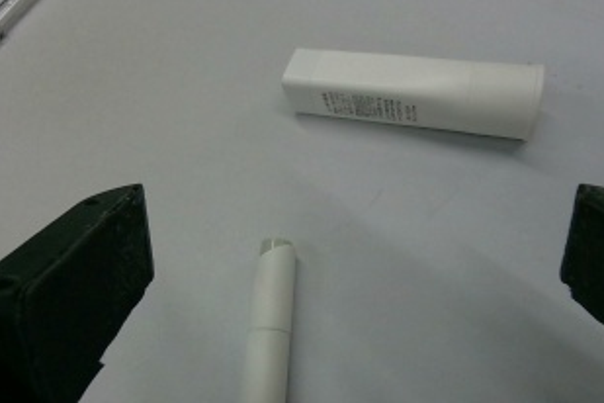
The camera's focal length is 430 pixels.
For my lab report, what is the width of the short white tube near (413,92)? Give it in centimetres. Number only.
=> 2.4
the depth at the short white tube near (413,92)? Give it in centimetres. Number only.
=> 14.1
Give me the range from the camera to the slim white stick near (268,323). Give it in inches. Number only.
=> 4.8
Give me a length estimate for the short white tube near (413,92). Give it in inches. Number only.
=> 3.4
